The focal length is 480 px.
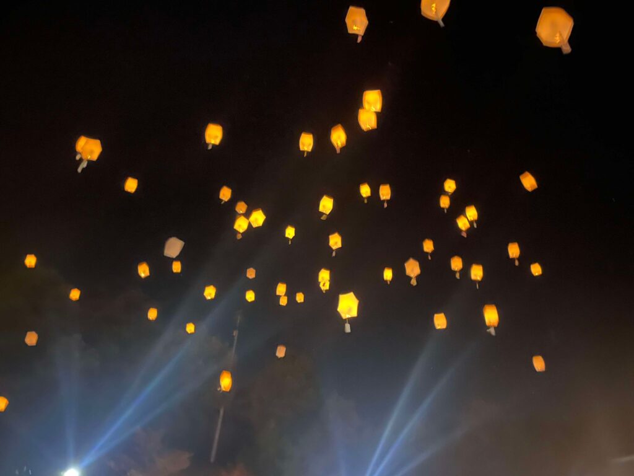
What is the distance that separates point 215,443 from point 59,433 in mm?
4098

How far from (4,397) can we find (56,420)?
1.34 metres

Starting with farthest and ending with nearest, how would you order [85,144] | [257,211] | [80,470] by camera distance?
[80,470] → [257,211] → [85,144]

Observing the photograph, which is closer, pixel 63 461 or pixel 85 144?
pixel 85 144

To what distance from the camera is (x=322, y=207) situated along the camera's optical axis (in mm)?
8555

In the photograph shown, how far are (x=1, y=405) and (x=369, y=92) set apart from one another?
33.2ft

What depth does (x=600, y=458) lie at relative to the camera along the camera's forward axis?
1216 centimetres

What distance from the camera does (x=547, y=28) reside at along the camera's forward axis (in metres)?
3.78

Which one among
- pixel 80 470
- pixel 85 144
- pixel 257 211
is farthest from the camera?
pixel 80 470

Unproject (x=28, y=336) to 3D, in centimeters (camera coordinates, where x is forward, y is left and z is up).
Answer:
(1098, 665, -227)

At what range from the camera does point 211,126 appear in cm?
693

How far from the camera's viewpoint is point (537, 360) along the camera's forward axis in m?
11.5

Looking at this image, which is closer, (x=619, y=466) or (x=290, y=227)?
(x=290, y=227)

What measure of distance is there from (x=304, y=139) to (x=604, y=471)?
11.7 metres

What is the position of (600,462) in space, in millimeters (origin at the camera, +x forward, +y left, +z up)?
(12156, -7242, -5710)

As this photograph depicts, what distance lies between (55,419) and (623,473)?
13892mm

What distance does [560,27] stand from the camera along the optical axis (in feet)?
12.3

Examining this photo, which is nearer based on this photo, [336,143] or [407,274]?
[336,143]

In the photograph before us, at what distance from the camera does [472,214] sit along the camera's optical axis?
8758mm

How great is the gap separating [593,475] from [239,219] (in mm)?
11081

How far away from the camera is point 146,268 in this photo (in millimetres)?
10836

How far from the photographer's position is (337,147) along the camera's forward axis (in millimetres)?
6543

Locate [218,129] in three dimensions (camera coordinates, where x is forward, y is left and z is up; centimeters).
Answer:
(702, 145, 160)
